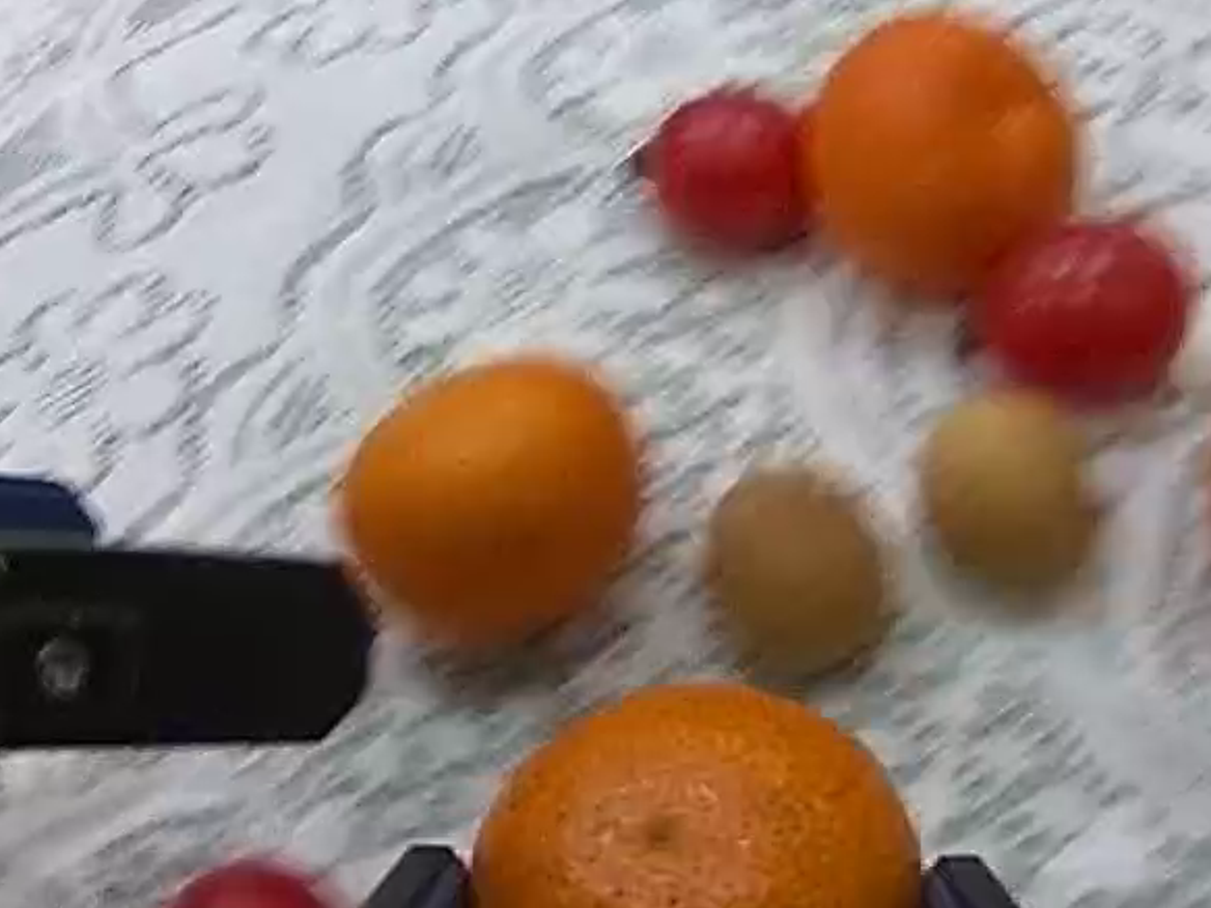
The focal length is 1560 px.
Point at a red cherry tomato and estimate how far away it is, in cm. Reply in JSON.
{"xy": [1085, 309], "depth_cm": 22.6}
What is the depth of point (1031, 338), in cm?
23.1
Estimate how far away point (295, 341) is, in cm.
29.2
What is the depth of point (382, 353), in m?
0.285
